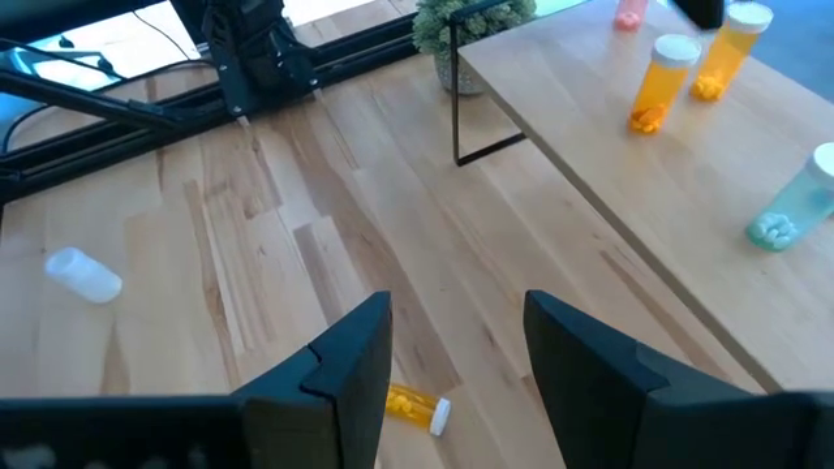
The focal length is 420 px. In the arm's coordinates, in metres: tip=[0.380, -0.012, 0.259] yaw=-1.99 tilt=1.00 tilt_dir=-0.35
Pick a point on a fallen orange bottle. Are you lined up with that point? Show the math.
Fallen orange bottle: at (416, 409)
Where the gripper would land if it went straight down: (477, 463)
Error right in the picture ≈ -0.047 m
Error up in the picture ≈ 0.038 m
Picture right, in the arm's axes = (cos(yaw), sin(yaw)) = (cos(-1.99), sin(-1.99)) = (-0.407, -0.913)
Picture up, in the arm's axes = (-sin(yaw), cos(yaw)) = (0.913, -0.407)
Move = error right × picture right + error up × picture up = -0.047 × (-0.407, -0.913) + 0.038 × (0.913, -0.407) = (0.054, 0.027) m
New position = tip + move = (0.380, -0.012) + (0.054, 0.027) = (0.434, 0.015) m
Distance to move = √(0.054² + 0.027²) = 0.060 m
Lined up (within 0.02 m)? 0.060 ≥ 0.02, so no
